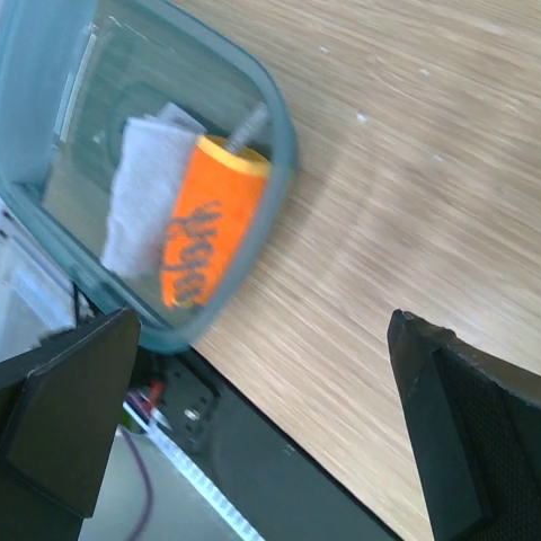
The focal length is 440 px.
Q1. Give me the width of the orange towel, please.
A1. 5.9 cm.

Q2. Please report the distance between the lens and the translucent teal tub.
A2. 49.5 cm.

